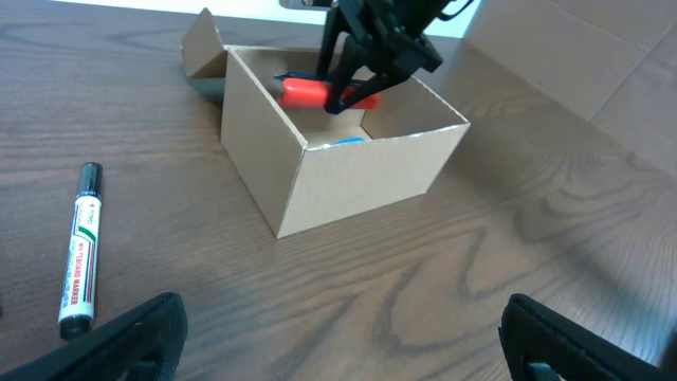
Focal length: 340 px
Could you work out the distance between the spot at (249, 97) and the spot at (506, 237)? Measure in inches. I'd say 12.3 inches.
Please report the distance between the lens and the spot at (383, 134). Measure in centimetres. Roughly 43.0 centimetres from the viewpoint.
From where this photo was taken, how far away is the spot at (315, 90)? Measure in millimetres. The depth is 310 millimetres.
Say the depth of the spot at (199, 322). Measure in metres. 0.223 metres or so.
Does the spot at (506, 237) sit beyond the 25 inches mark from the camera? No.
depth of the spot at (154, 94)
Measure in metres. I'd say 0.376 metres.
